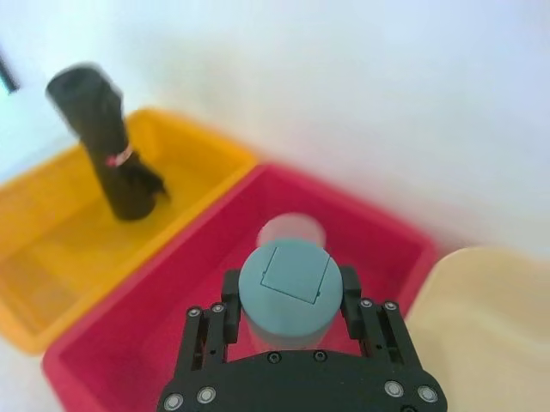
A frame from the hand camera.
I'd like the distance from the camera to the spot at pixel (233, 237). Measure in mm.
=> 332 millimeters
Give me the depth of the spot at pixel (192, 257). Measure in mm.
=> 290 millimeters
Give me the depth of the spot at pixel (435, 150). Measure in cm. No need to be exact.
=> 25 centimeters
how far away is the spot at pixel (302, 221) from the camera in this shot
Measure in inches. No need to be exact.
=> 11 inches
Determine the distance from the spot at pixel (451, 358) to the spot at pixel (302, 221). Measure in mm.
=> 166 millimeters
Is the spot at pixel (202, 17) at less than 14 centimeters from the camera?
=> no
